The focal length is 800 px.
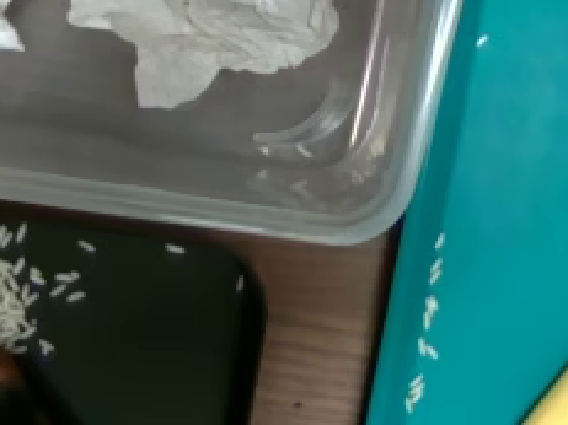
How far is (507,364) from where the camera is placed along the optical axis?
319 mm

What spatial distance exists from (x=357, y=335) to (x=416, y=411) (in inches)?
1.54

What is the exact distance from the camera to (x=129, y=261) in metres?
0.318

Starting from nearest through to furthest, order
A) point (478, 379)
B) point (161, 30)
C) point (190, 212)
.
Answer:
point (190, 212) → point (161, 30) → point (478, 379)

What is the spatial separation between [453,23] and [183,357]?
0.582 feet

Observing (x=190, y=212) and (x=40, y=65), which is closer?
(x=190, y=212)

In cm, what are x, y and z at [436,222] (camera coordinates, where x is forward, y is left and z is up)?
(31.3, -6.1, -0.4)

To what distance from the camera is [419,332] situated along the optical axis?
319mm

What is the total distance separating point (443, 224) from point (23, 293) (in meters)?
0.160

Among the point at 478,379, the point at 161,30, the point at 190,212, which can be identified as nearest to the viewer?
the point at 190,212

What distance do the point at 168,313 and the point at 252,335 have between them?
0.107 ft

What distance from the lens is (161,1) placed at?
0.286m

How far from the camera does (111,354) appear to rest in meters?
0.323

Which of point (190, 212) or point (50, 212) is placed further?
point (50, 212)

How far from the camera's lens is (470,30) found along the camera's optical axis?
30.3cm

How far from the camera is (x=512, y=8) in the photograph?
0.303 m

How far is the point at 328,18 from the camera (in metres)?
0.290

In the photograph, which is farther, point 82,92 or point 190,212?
point 82,92

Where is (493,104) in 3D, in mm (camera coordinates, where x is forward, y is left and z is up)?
(308, -83, 43)

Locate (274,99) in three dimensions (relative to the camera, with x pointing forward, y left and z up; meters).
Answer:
(0.307, 0.003, 0.043)

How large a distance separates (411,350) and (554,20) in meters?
0.143

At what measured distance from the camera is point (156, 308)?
32.0cm

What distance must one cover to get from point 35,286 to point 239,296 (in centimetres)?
7.5
